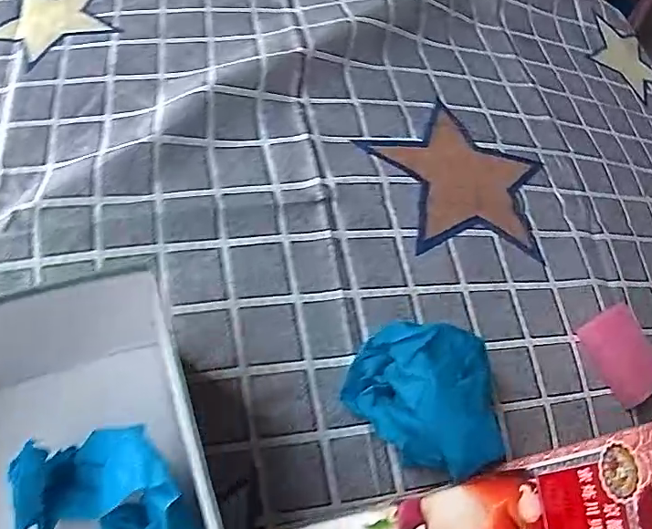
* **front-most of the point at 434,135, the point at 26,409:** The point at 26,409.
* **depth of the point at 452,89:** 47.0 cm.
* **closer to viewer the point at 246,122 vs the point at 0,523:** The point at 0,523.
